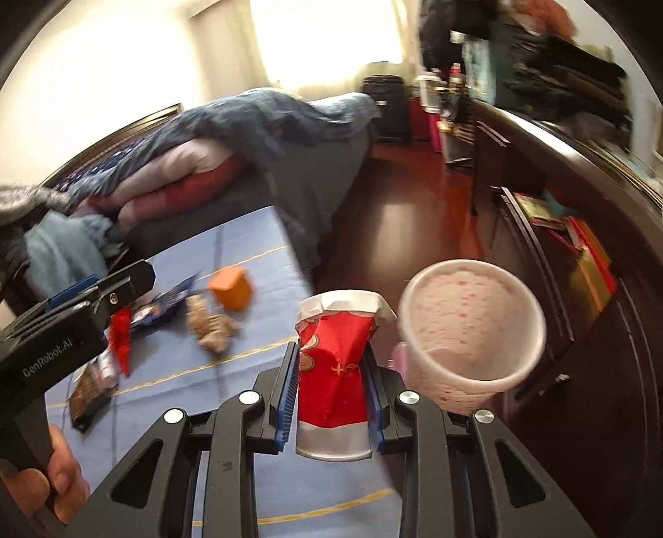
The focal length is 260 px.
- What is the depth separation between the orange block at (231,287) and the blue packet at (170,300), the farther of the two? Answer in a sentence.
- The depth of the blue packet at (170,300) minus the depth of the orange block at (231,287) comes out to 4.7 centimeters.
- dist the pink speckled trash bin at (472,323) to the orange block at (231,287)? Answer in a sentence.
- The actual distance between the pink speckled trash bin at (472,323) and the orange block at (231,287) is close to 44.0 centimeters.
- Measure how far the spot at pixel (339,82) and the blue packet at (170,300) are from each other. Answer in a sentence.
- As the crow flies, the spot at pixel (339,82) to the blue packet at (170,300) is 295.5 centimeters.
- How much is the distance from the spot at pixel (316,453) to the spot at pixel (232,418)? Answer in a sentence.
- The estimated distance from the spot at pixel (232,418) to the spot at pixel (316,453) is 3.6 centimeters.
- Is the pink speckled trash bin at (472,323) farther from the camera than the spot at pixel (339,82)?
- no
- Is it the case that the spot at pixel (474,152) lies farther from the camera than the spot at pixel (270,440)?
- yes
